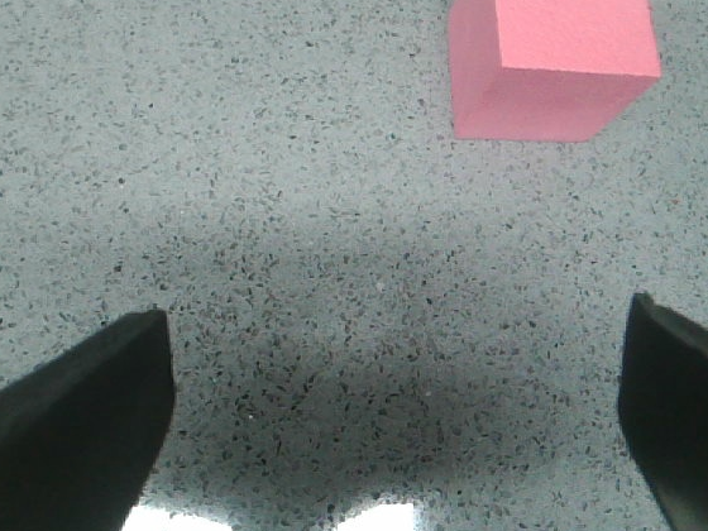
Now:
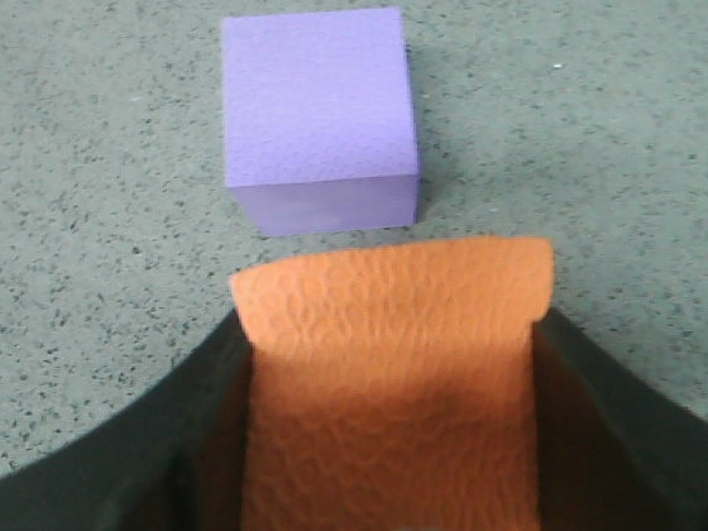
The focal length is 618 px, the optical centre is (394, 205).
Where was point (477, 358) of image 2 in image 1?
out of view
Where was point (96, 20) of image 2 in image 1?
out of view
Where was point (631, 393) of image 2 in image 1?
on the gripper
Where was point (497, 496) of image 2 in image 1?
out of view
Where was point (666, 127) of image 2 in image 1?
out of view
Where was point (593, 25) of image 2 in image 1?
out of view
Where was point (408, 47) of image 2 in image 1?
out of view
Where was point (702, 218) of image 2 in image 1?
out of view
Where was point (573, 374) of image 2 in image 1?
on the gripper
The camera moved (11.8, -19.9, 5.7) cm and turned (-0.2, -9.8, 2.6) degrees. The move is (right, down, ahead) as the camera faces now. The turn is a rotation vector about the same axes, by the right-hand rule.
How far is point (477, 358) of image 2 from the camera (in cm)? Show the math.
Match in image 1: out of view, so can't triangulate
Depth ≈ 10.4 cm
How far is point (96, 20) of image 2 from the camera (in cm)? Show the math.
Match in image 1: out of view, so can't triangulate
Depth ≈ 27.8 cm
